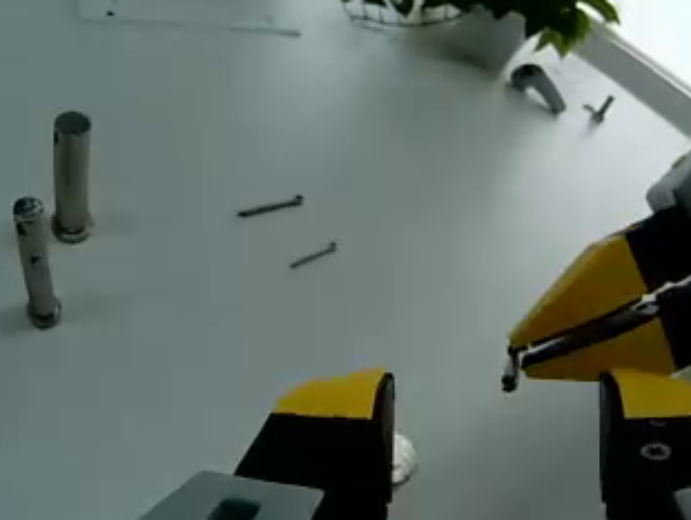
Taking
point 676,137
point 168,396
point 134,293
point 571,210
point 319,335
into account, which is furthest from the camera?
point 676,137

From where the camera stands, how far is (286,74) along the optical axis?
0.453 meters

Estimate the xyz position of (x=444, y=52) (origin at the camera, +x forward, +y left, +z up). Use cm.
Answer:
(77.5, -16.9, 37.3)

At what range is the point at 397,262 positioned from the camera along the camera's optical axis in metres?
0.318

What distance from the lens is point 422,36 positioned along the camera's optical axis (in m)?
0.796

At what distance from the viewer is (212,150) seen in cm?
32.6

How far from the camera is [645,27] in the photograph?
181.4 cm

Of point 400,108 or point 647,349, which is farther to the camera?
point 400,108

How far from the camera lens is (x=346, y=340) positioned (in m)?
0.256

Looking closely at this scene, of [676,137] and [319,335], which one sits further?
[676,137]

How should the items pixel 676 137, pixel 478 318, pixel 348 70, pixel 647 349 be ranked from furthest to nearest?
pixel 676 137 > pixel 348 70 > pixel 478 318 > pixel 647 349

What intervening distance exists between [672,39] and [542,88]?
5.706ft

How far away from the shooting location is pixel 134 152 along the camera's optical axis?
0.289 meters

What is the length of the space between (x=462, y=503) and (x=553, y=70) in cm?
123.0

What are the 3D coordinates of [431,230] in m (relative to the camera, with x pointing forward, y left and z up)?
(0.358, -0.066, 0.022)

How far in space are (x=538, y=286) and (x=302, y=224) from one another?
0.627ft

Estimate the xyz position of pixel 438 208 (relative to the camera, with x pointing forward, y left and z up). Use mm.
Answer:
(387, -78, 43)

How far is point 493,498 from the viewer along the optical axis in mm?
207

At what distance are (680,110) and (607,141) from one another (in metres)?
1.556

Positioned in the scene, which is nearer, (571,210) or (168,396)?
(168,396)

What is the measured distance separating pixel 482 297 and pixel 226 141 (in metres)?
0.219

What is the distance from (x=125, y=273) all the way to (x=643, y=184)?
0.787 m

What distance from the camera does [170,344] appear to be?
213 mm
